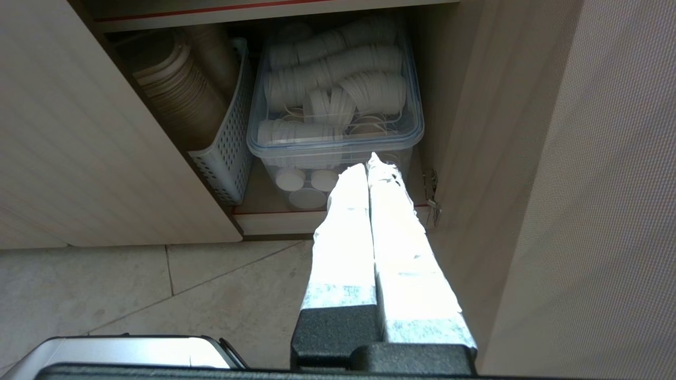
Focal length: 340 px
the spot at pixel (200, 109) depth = 62.7 cm
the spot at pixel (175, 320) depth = 72.3 cm
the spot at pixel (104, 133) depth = 45.0 cm
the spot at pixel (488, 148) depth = 35.7 cm
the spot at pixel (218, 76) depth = 66.3 cm
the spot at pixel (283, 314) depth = 70.8 cm
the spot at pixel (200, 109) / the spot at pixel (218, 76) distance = 8.5 cm
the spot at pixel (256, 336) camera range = 68.9 cm
